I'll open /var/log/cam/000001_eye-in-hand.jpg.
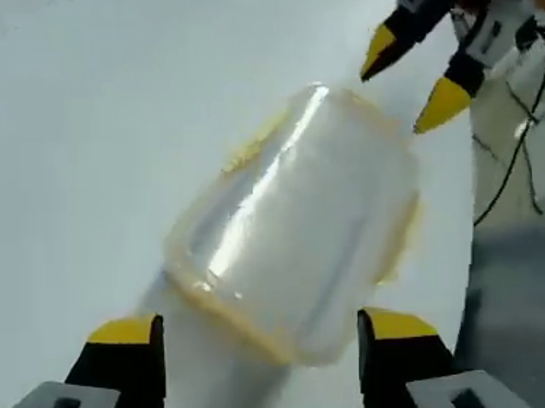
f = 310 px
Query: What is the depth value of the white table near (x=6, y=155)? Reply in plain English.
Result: The distance between the lens and the white table near (x=6, y=155) is 18.5 centimetres.
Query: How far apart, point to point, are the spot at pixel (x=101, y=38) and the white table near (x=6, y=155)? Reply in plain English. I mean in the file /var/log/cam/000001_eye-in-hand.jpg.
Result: The segment joining the spot at pixel (x=101, y=38) and the white table near (x=6, y=155) has a length of 16.7 centimetres.
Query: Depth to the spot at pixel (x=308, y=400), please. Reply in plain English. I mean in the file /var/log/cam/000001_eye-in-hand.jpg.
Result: The spot at pixel (x=308, y=400) is at a depth of 19.3 centimetres.
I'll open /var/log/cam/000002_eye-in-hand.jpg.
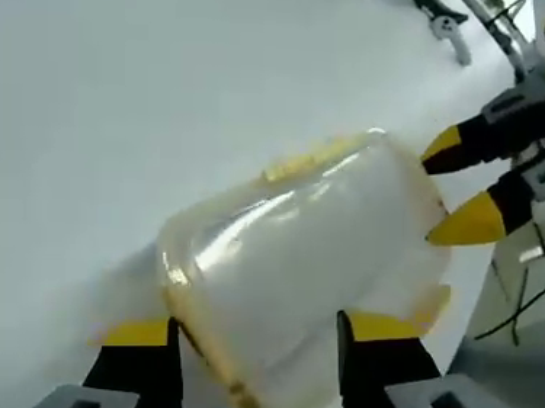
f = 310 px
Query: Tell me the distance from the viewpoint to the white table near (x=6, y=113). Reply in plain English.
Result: Relative to the camera, the white table near (x=6, y=113) sits at a depth of 14.8 centimetres.
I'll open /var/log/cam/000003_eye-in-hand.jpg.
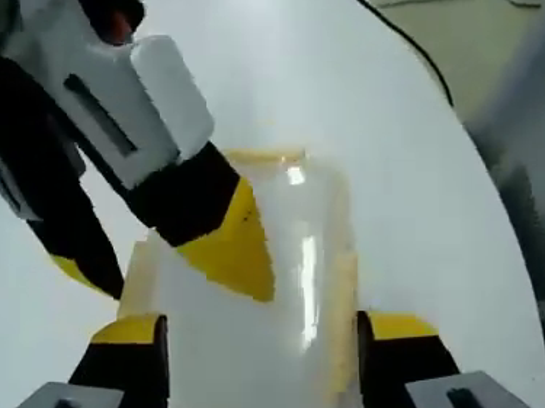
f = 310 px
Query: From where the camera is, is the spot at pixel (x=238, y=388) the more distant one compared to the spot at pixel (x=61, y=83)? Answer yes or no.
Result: yes
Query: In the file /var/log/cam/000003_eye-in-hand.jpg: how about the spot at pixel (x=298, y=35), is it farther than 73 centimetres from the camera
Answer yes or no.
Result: no
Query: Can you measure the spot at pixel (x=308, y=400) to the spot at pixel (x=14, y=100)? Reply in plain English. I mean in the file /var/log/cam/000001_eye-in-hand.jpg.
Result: distance from the spot at pixel (x=308, y=400) to the spot at pixel (x=14, y=100) is roughly 36.2 centimetres
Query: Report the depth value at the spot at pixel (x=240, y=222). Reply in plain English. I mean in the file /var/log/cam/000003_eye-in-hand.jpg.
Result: From the lens, the spot at pixel (x=240, y=222) is about 9.6 centimetres away.
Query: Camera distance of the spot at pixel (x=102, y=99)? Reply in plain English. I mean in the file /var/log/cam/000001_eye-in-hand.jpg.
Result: The depth of the spot at pixel (x=102, y=99) is 23.6 centimetres.
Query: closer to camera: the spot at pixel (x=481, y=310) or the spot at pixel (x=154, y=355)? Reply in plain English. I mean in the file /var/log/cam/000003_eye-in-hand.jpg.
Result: Measured from the camera, the closer of the spot at pixel (x=481, y=310) and the spot at pixel (x=154, y=355) is the spot at pixel (x=154, y=355).
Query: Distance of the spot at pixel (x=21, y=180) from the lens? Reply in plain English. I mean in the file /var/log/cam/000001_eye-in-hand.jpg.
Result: In camera coordinates, the spot at pixel (x=21, y=180) has a depth of 18.4 centimetres.
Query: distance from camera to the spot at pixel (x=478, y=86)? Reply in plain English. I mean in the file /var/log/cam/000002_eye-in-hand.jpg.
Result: Along the camera's viewing axis, the spot at pixel (x=478, y=86) is 59.0 centimetres out.
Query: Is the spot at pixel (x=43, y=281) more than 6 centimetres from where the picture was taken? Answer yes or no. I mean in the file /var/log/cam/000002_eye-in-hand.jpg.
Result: yes
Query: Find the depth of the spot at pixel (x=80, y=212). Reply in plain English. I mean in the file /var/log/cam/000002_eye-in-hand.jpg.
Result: The spot at pixel (x=80, y=212) appears at a camera distance of 16.1 centimetres.
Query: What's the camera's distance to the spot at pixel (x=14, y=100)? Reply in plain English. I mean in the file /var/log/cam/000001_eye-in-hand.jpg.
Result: The camera sees the spot at pixel (x=14, y=100) at a depth of 20.4 centimetres.
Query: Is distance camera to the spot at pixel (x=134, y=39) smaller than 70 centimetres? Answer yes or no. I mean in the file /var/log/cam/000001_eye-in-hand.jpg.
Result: yes
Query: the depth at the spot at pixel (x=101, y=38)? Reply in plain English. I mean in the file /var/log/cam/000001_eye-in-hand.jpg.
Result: Measured from the camera, the spot at pixel (x=101, y=38) is 26.3 centimetres away.
